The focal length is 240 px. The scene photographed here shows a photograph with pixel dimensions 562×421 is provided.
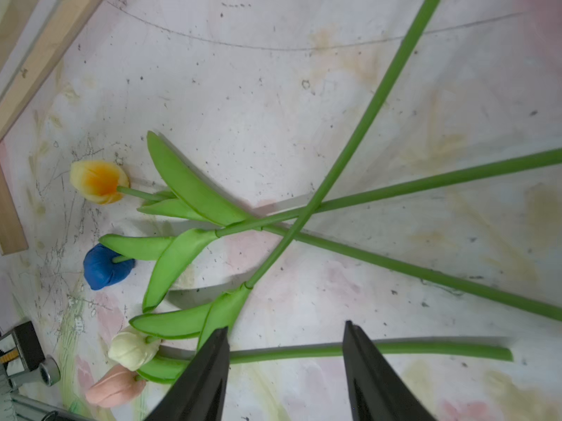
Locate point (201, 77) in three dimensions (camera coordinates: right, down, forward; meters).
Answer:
(-0.052, -0.082, 0.155)

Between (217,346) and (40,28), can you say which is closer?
(217,346)

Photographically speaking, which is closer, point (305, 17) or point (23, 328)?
point (305, 17)

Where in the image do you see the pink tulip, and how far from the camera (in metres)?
(114, 386), 0.224 metres

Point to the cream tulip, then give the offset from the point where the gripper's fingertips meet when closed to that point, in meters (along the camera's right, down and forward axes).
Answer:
[133, 346], offset (-0.126, 0.058, 0.107)

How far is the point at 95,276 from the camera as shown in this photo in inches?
7.97

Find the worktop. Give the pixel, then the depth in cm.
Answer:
(425, 91), 10.2 cm

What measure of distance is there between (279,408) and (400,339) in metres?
0.106

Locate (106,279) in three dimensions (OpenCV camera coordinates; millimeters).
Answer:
(-148, 55, 204)

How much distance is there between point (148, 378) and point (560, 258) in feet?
0.953

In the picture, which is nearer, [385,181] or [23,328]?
[385,181]

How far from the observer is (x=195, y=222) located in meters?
0.180

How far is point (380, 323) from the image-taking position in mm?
129

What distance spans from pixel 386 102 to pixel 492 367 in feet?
0.409

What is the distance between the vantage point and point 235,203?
160 millimetres

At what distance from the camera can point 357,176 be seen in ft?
0.398

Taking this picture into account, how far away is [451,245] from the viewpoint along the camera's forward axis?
10.8 centimetres

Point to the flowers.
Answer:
(201, 204)

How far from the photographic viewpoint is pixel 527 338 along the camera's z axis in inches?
3.96

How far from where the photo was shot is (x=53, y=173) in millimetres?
269

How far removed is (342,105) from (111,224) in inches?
9.29
